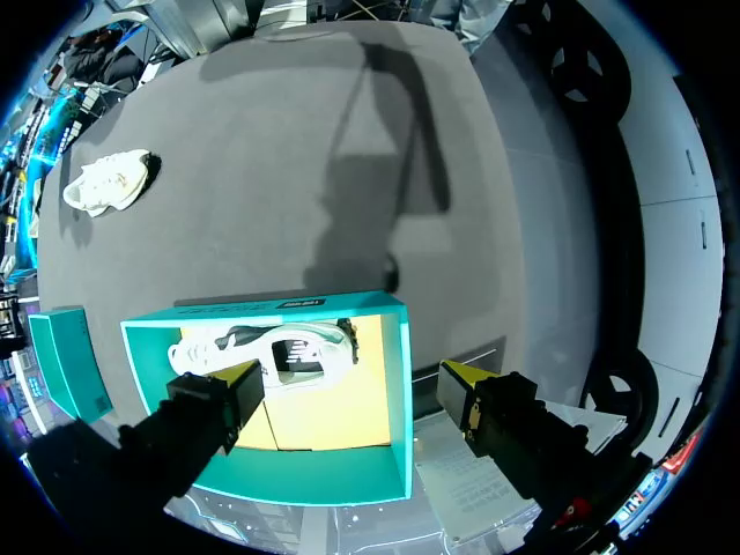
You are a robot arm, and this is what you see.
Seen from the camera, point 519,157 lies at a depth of 14.7 inches.
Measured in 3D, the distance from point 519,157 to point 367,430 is 23.4 inches.
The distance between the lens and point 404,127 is 14.0 inches.
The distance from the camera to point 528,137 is 14.7 inches.
